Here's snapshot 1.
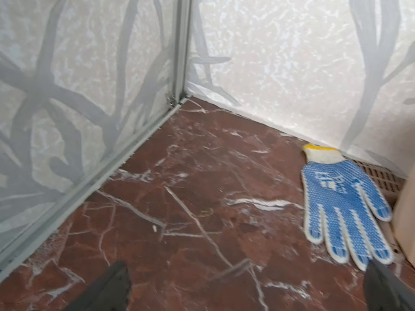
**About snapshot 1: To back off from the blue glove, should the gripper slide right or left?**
Left.

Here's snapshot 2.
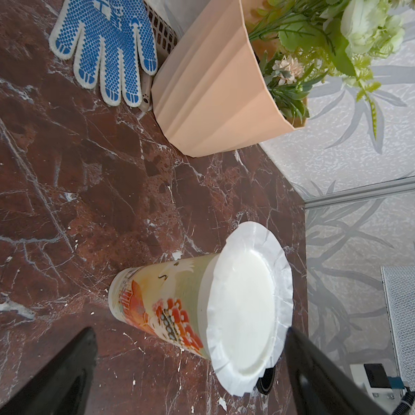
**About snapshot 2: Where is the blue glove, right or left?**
Left.

